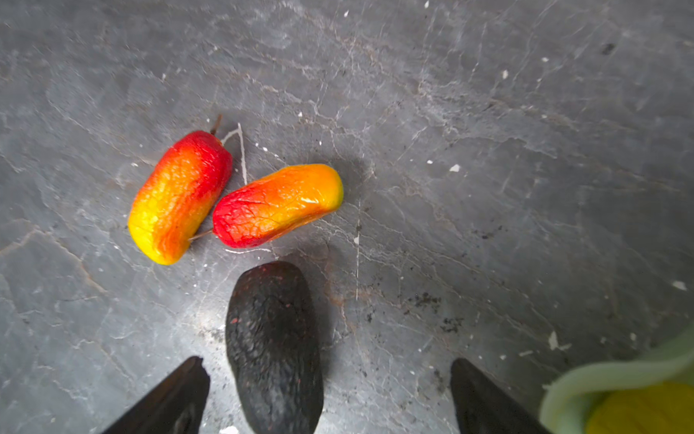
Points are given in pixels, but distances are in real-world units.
How far apart, point to point, are the spot at pixel [394, 226] and the spot at pixel [434, 121]? Say it as you would aloud.
Answer: seven centimetres
depth of the spot at pixel [356, 195]
Say it as you would aloud.
Answer: seventeen centimetres
Which is further into the scene, the spot at pixel [309, 355] or the spot at pixel [488, 364]?
Answer: the spot at pixel [488, 364]
